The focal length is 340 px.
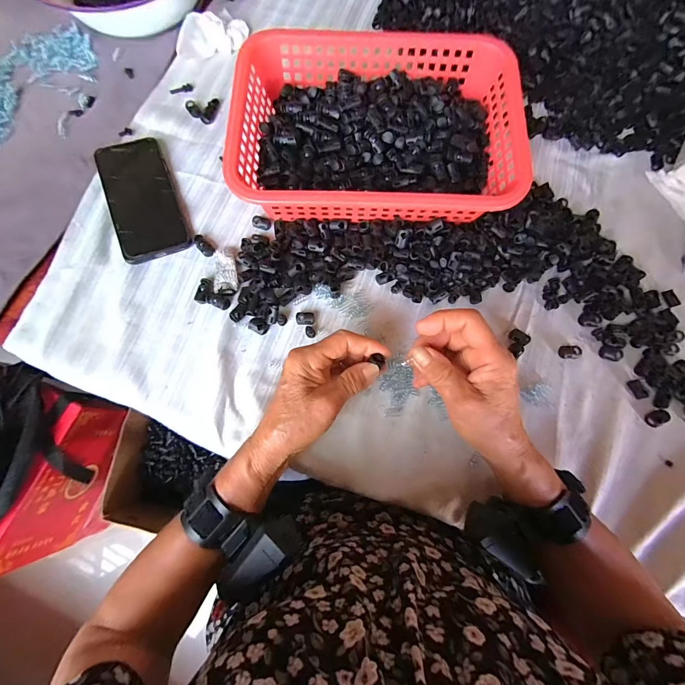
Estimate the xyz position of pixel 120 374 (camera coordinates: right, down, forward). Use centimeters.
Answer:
(-23.2, 3.3, 35.6)

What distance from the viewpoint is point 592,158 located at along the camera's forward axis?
1.383ft

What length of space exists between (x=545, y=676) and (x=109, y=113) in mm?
674

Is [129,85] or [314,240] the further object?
[129,85]

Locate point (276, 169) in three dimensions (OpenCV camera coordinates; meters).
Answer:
(-0.070, -0.183, 0.361)

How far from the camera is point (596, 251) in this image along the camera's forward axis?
1.260ft

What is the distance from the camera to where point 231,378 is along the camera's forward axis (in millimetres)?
360

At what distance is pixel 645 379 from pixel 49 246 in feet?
2.220

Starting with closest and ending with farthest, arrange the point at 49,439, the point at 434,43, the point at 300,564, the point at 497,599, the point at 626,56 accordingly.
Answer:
1. the point at 497,599
2. the point at 300,564
3. the point at 434,43
4. the point at 626,56
5. the point at 49,439

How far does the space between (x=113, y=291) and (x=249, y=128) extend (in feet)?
0.763

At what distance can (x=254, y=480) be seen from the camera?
261 millimetres

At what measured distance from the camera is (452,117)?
1.245 feet

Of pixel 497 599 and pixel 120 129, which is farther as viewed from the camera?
pixel 120 129

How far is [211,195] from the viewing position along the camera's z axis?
41.2cm

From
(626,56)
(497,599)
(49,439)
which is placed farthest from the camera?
(49,439)

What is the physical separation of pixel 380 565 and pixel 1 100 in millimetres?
695

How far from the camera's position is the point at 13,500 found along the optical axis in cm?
50.2

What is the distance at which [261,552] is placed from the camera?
25.1 cm

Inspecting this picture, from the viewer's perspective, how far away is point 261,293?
37.8 cm

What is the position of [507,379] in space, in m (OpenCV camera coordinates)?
(0.123, 0.027, 0.253)

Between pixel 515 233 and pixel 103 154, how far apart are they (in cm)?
49.2

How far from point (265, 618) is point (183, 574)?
0.274ft

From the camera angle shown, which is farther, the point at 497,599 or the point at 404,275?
the point at 404,275
